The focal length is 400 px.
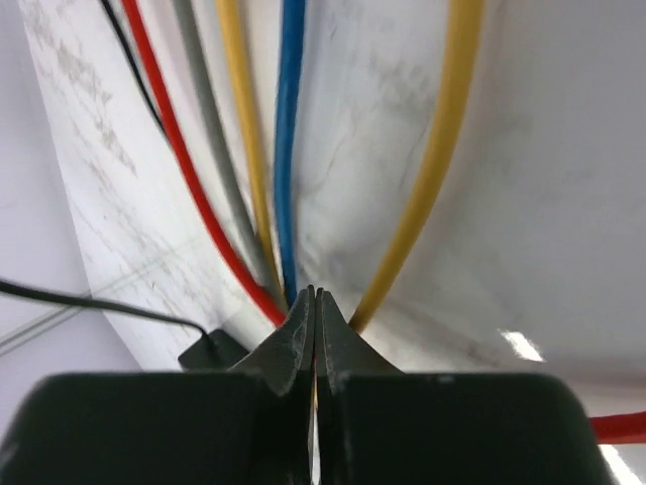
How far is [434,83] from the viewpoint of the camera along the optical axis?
0.09 m

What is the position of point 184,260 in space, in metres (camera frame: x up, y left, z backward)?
(-0.012, 0.095, -0.275)

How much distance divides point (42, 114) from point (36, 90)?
0.03m

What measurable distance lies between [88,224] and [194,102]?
383 mm

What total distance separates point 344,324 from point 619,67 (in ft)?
0.26

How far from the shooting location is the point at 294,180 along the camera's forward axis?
0.461ft

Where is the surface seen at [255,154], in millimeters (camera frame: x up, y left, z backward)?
(32, 24, -142)

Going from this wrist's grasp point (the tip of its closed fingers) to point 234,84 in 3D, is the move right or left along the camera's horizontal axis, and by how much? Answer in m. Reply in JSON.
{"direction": "left", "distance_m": 0.027}

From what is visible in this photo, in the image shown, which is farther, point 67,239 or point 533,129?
point 67,239

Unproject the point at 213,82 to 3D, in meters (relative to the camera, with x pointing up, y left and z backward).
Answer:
(0.060, 0.040, -0.145)

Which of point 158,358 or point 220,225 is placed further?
point 158,358

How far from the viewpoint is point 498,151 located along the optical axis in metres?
0.09

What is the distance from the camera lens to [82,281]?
0.78 metres

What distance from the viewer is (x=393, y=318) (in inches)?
5.48

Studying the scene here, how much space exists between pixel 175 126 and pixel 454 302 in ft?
0.42

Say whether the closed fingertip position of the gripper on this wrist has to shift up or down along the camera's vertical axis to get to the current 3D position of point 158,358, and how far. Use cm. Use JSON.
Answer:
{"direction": "down", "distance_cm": 15.3}

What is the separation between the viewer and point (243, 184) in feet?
0.54

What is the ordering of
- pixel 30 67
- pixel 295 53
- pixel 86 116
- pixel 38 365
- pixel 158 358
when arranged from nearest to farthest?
pixel 295 53, pixel 86 116, pixel 30 67, pixel 158 358, pixel 38 365

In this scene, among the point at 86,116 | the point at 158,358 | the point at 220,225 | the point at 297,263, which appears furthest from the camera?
the point at 158,358

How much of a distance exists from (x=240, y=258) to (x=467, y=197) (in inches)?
5.14

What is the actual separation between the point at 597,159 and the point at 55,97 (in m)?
0.36

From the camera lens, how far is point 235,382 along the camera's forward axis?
3.3 centimetres

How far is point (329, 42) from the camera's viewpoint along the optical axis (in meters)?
0.10

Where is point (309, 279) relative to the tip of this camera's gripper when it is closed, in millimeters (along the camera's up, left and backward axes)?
(6, 3, -18)

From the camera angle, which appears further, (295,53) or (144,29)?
(144,29)

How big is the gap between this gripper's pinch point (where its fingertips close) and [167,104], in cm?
9.8

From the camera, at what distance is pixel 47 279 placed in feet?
2.21
